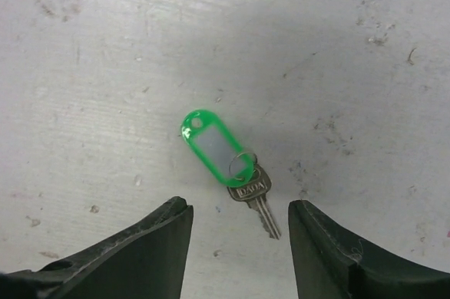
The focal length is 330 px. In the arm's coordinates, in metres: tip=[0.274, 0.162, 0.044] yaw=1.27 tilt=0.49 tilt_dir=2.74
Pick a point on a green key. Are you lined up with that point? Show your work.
Green key: at (226, 157)
Spot straight below the gripper: (235, 166)
Error right in the image: about -0.005 m
Error up in the image: about 0.005 m
Image right, in the arm's axes = (cos(yaw), sin(yaw)) = (cos(1.27), sin(1.27)) = (0.296, 0.955)
Image up, in the arm's axes = (-sin(yaw), cos(yaw)) = (-0.955, 0.296)
Move = error right * image right + error up * image up = -0.005 * (0.296, 0.955) + 0.005 * (-0.955, 0.296) = (-0.006, -0.003) m
New position = tip + move = (0.274, 0.162) + (-0.006, -0.003) = (0.268, 0.159) m
Length of the move = sqrt((-0.006)^2 + (-0.003)^2) = 0.007 m
Lined up (within 0.02 m)? 0.007 < 0.02, so yes
